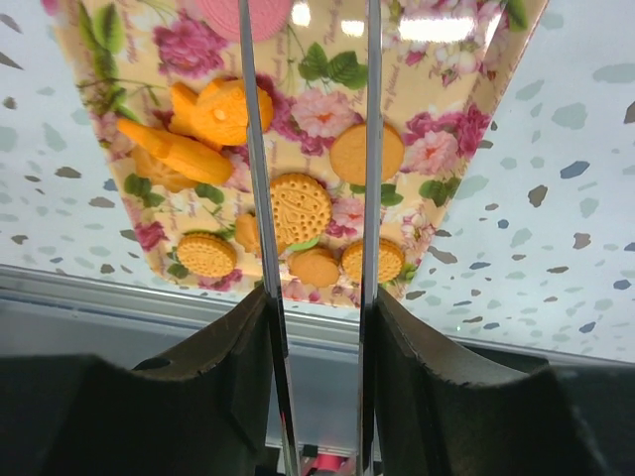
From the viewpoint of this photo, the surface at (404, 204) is 26.4 cm away.
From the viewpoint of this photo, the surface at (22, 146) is 25.8 cm away.
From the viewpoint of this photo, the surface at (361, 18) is 17.7 cm away.
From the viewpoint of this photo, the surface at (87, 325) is 45.4 cm away.
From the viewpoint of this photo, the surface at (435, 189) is 24.7 cm away.
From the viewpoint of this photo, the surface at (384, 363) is 10.0 cm away.
